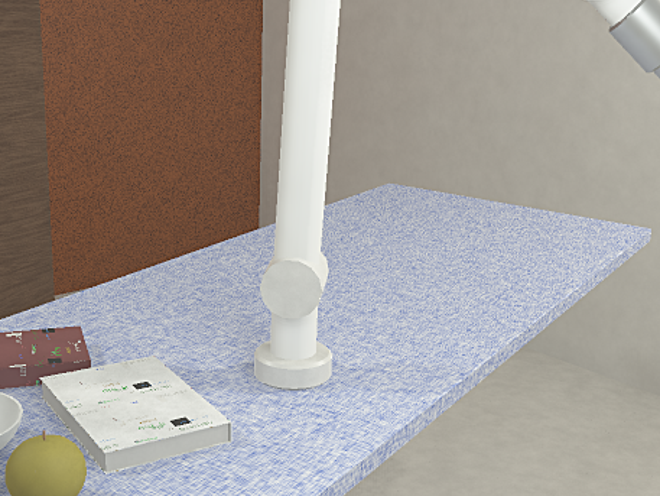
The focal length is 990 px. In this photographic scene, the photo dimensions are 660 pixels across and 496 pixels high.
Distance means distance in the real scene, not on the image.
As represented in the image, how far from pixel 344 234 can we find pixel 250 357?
0.66m

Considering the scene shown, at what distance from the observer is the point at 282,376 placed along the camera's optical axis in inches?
50.13

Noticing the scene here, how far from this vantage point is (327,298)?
1.63m

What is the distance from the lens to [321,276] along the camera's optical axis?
125.7cm

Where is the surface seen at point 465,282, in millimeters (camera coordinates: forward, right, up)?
(1733, 238, -61)

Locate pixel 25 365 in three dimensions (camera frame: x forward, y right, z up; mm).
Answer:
(1261, -383, -147)

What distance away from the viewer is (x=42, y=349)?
131.2cm

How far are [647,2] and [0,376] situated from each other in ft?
2.95

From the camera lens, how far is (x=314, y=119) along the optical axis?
1.20m

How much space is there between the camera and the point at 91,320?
149.4 centimetres

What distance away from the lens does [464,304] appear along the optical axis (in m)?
1.62

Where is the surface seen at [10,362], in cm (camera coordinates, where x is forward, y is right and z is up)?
(126.8, -40.3, -14.4)

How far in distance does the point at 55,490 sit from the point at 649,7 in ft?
2.71

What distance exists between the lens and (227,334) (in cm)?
145.8

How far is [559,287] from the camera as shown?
173.0cm
